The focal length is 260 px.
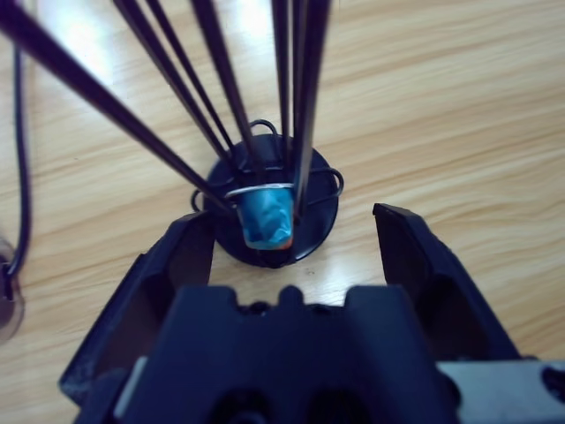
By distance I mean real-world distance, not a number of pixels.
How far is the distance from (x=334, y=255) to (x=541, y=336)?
0.588 ft

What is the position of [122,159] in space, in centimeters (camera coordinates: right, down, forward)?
(-14.5, -5.7, 22.7)

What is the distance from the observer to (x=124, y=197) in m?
0.221

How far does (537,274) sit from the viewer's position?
212mm

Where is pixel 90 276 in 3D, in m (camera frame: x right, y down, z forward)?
(-0.162, 0.042, 0.212)

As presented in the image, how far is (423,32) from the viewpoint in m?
0.245

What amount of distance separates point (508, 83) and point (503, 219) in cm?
13.0

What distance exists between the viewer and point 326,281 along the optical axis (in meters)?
0.211

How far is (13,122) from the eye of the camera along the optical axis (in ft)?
0.760

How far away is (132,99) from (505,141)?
335 mm

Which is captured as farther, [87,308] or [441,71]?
[441,71]

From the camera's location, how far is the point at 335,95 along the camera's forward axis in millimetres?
236

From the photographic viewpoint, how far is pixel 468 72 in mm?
239

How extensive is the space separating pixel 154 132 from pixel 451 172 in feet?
0.853

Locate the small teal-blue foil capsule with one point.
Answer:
[267,217]

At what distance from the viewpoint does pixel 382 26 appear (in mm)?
246
